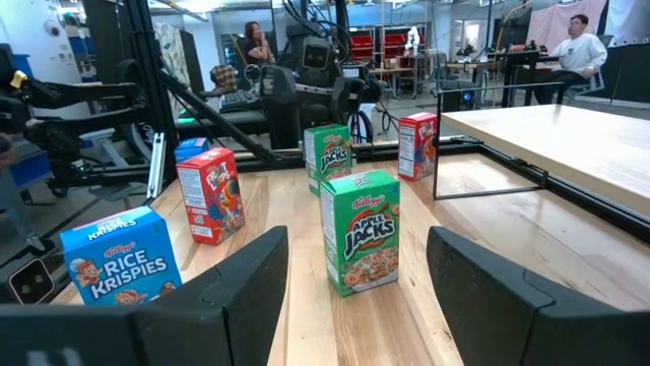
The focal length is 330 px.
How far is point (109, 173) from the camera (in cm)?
81.2
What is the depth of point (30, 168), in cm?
179.6
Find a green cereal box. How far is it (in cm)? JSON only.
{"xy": [360, 196], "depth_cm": 31.7}
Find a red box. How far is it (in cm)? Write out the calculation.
Position in the image: (208, 181)
Endpoints: (203, 153), (222, 240)
Size in pixels = √((222 − 203)² + (240 − 153)²) = 89 px
Real size ≈ 12.6 cm
Depth = focal length × real size / size in pixels = 330 × 12.6 / 89 = 46.7 cm
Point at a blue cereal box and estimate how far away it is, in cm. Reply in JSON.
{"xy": [118, 254], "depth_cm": 26.5}
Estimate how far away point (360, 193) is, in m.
0.32
